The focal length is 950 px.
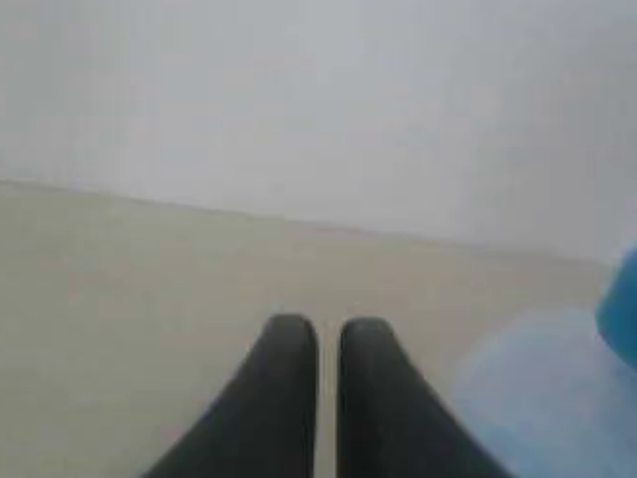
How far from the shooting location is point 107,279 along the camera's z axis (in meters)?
0.53

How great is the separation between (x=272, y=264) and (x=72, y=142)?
0.479ft

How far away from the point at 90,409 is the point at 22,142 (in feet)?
0.72

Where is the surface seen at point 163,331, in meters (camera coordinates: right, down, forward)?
(-0.079, 0.047, 0.493)

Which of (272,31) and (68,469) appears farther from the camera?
(272,31)

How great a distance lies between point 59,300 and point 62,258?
4.3 centimetres

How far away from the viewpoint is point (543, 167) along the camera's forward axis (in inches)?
23.48

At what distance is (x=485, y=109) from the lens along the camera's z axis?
0.58 m

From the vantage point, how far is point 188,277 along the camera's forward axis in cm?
54.0

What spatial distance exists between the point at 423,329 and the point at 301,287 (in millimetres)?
74

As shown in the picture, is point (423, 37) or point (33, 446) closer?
point (33, 446)

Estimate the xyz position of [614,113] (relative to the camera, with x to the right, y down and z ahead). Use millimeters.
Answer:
(181, -77, 574)

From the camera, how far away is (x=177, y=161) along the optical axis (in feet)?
1.96

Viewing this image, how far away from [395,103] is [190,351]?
0.655ft

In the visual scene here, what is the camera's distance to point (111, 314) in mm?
499

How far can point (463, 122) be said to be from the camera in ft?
1.91

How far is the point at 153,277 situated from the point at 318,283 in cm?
9.4

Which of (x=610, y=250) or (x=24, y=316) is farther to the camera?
(x=610, y=250)

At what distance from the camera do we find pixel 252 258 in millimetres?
567

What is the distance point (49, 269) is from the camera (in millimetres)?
525

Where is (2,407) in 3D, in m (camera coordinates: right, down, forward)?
(-0.137, 0.073, 0.428)
